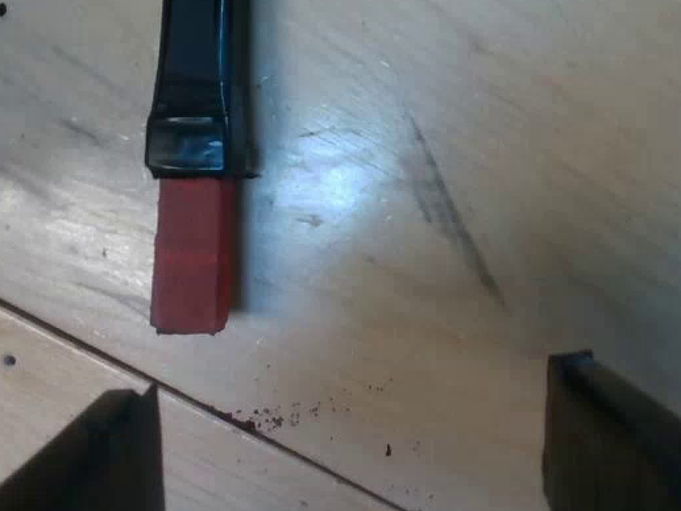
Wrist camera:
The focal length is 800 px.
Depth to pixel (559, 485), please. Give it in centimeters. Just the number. 11.3
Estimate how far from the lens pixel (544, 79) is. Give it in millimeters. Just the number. 243
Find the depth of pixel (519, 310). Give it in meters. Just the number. 0.252
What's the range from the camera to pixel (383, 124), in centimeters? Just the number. 25.0
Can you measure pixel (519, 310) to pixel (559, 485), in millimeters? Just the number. 142
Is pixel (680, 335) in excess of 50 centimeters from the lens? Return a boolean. false
